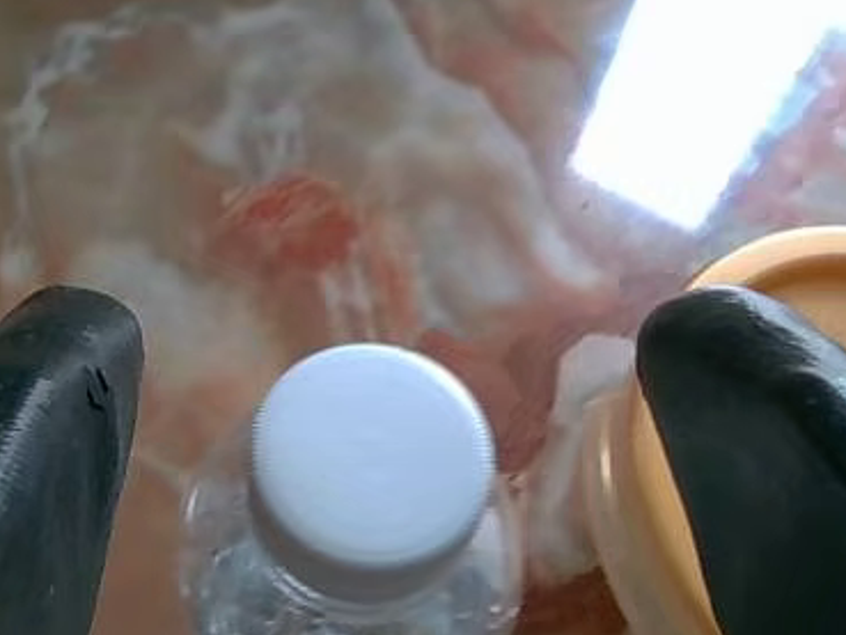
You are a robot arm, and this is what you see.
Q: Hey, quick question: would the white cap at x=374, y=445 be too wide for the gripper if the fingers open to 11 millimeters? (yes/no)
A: Yes
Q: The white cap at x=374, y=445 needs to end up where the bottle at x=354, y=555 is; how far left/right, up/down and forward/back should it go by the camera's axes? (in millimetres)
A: 2 millimeters left, then 11 millimeters down, then 3 millimeters back
